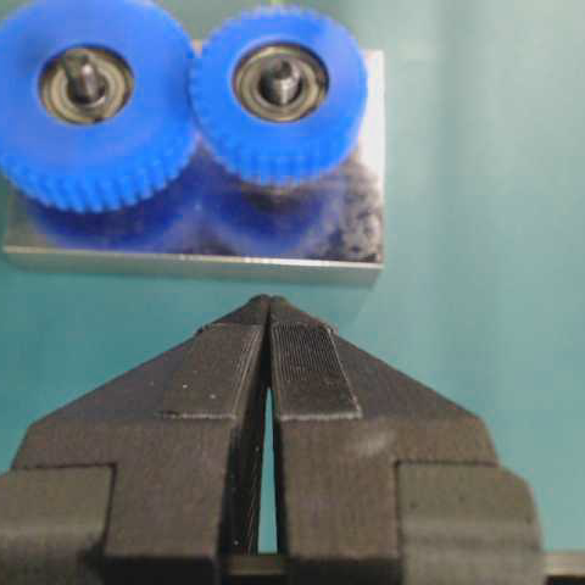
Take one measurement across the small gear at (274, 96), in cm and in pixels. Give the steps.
Actual span: about 6.0 cm
Opposite edges: (190, 96), (367, 96)
Span in the image = 367 - 190 = 177 px
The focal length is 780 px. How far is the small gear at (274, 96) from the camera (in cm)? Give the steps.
Distance = focal length * actual span / span in the image = 780 * 6.0 / 177 = 26.4 cm
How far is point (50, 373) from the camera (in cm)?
29.9
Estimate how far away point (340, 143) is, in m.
0.266
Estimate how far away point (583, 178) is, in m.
0.336
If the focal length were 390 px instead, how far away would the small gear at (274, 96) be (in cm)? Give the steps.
Distance = focal length * actual span / span in the image = 390 * 6.0 / 177 = 13.2 cm
